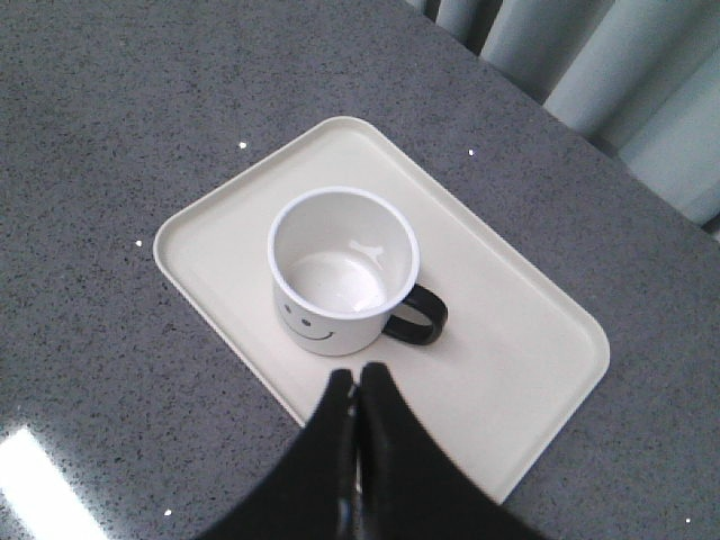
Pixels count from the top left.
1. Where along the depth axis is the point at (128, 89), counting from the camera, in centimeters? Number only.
48.3
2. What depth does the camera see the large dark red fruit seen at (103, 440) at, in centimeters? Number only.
not in the image
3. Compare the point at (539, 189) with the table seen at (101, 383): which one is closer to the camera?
table seen at (101, 383)
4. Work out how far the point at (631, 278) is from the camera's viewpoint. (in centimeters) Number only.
46.8
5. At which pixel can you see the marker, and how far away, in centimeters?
marker not found
